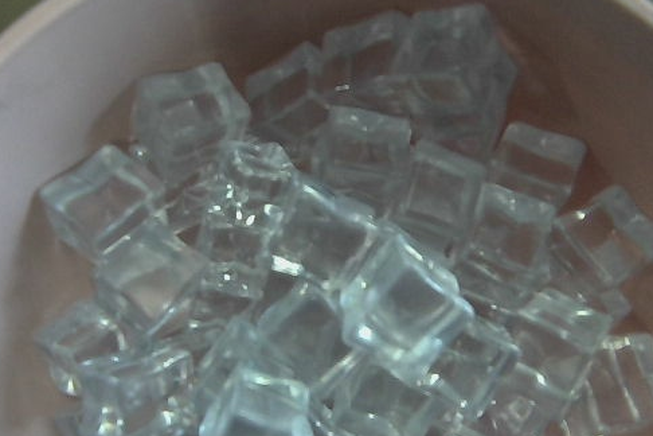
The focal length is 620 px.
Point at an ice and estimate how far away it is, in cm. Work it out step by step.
Location: (109, 193)
Endpoints: (55, 233), (144, 168)
Size in pixels = √((144 − 55)² + (233 − 168)²) = 110 px
True size ≈ 2.9 cm
Distance = focal length × true size ÷ size in pixels = 620 × 2.9 ÷ 110 = 16.3 cm
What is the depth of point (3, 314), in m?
0.163
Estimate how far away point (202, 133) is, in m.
0.166
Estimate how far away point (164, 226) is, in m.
0.169
